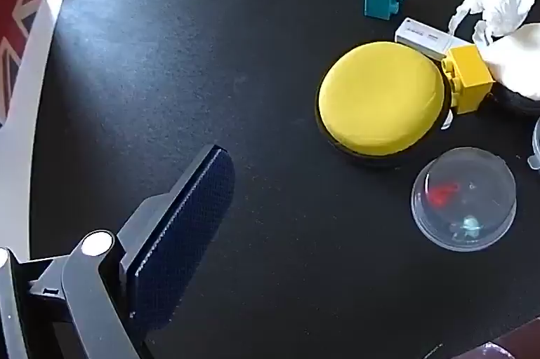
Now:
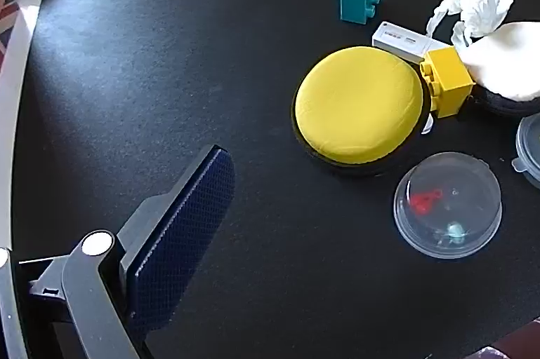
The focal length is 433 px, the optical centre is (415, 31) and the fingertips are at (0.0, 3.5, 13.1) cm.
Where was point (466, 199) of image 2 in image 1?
[483, 194]
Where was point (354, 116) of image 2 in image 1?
[376, 109]
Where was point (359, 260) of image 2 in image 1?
[375, 250]
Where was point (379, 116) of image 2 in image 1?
[400, 110]
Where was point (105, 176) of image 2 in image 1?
[127, 161]
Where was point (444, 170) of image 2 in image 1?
[462, 164]
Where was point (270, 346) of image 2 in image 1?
[283, 331]
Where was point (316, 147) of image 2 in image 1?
[338, 138]
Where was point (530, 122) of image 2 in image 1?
out of view
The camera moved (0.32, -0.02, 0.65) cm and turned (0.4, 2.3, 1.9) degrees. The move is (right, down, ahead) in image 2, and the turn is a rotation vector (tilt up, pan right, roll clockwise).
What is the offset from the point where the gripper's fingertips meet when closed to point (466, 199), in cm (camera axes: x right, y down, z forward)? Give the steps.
Same point in image 1: (483, 194)
Lens distortion: small
Without the rotation = (483, 194) rotated by (-0.4, -2.3, -1.9) degrees = (471, 194)
Parallax in x = 471 − 466 = 5 px, too small to triangulate
Depth ≈ 22.5 cm
Right of the camera ≈ 2.8 cm
Down from the camera ≈ 9.3 cm
Offset = (right, down, depth) − fingertips = (2.8, 9.3, 22.5) − (0.0, 3.5, 13.1) = (2.8, 5.8, 9.4) cm
Between the fingers? no
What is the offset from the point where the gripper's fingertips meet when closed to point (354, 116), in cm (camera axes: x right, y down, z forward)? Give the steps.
Same point in image 1: (376, 109)
Lens distortion: small
Without the rotation = (376, 109) rotated by (-0.4, -2.3, -1.9) degrees = (361, 114)
Parallax in x = 361 − 354 = 7 px, too small to triangulate
Depth ≈ 22.5 cm
Right of the camera = (x − centre x) × depth / focal length = (354 − 415) × 22.5 / 433 = -3.2 cm
Down from the camera = (y − centre y) × depth / focal length = (116 − 31) × 22.5 / 433 = 4.4 cm
Offset = (right, down, depth) − fingertips = (-3.2, 4.4, 22.5) − (0.0, 3.5, 13.1) = (-3.2, 0.9, 9.4) cm
Between the fingers? no
